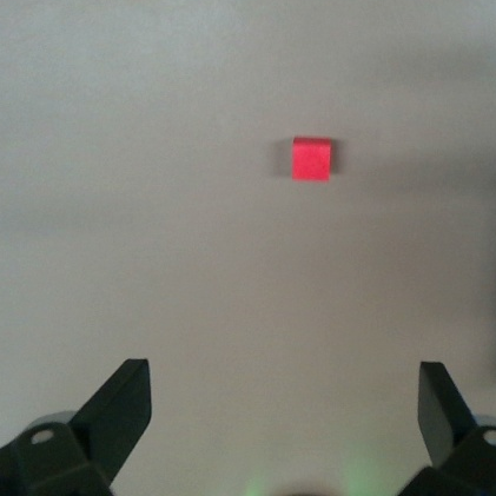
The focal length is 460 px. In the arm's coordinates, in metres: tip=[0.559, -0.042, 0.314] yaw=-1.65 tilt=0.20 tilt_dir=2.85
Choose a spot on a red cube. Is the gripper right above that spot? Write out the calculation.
Red cube: pixel (312, 153)
Going straight down, the gripper lands at: (316, 195)
Gap right in the picture ≈ -0.002 m
Gap up in the picture ≈ 0.046 m
Picture right, in the arm's axes = (cos(yaw), sin(yaw)) = (cos(-1.65), sin(-1.65)) = (-0.079, -0.997)
Picture up, in the arm's axes = (-sin(yaw), cos(yaw)) = (0.997, -0.079)
Move = gap right · picture right + gap up · picture up = -0.002 · (-0.079, -0.997) + 0.046 · (0.997, -0.079) = (0.046, -0.002) m
Target = tip + move = (0.559, -0.042) + (0.046, -0.002) = (0.605, -0.044) m
Length of the move = √(0.046² + (-0.002)²) = 0.046 m
Lined up (within 0.02 m)? 0.046 ≥ 0.02, so no
